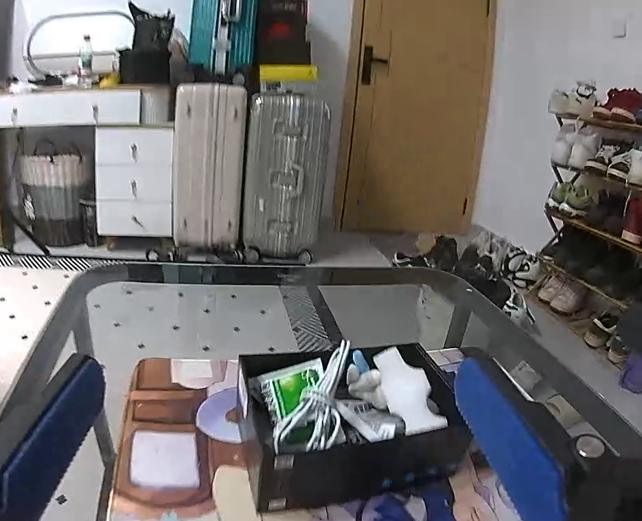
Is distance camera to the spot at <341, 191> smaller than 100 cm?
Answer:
No
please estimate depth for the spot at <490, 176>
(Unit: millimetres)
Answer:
Somewhere near 2367 mm.
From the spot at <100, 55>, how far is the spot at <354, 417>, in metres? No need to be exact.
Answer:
That's roughly 1.84 m.
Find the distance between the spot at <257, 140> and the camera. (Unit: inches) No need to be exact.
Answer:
About 65 in from the camera.
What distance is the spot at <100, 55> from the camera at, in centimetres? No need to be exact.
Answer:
Estimated at 150 cm.
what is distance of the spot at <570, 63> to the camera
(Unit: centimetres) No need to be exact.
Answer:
Maybe 166 cm.
